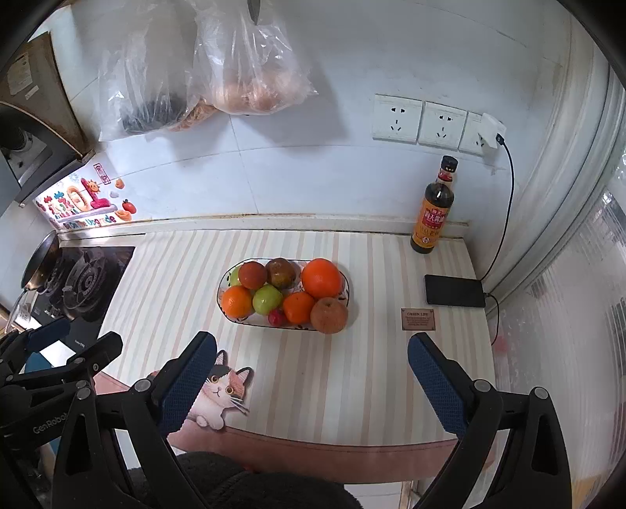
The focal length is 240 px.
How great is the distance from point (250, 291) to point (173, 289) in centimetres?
24.1

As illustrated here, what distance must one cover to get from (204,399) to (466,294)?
0.601 metres

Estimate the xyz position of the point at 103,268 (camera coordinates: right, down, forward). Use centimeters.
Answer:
(-65.0, 0.6, 55.2)

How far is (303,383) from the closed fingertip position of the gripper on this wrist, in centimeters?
33.0

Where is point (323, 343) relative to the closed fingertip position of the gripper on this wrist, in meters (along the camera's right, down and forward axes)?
(0.022, 0.111, 0.320)

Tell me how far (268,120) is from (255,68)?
0.516 feet

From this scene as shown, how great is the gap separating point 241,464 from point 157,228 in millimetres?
695

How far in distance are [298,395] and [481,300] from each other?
447 millimetres

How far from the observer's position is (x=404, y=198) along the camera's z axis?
1.683 feet

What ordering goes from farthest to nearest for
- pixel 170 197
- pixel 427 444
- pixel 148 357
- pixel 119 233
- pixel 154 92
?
pixel 119 233, pixel 170 197, pixel 148 357, pixel 427 444, pixel 154 92

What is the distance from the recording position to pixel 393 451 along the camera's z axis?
1.036 ft

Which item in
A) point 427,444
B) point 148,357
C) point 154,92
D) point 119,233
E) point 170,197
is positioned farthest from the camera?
point 119,233

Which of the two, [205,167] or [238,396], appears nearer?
[238,396]

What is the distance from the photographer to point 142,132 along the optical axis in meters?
0.288

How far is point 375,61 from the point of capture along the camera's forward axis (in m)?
0.273

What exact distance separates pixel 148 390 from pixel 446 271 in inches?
23.29

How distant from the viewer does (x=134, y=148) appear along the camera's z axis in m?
0.423

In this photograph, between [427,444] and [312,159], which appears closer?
[427,444]

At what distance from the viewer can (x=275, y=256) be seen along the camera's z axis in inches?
22.76

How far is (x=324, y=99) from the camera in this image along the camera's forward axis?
13.64 inches

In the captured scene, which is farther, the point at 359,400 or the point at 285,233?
the point at 285,233

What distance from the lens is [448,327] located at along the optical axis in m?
0.440

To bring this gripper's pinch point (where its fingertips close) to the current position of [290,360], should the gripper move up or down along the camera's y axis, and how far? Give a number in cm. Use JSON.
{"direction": "down", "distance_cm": 14.1}

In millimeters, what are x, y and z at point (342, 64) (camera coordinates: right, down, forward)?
(49, -323, 286)

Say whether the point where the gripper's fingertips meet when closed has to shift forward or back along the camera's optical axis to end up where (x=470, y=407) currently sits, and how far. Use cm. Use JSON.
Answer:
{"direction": "back", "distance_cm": 7.1}

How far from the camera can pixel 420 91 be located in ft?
0.992

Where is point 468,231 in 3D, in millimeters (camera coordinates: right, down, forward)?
(422, -91, 551)
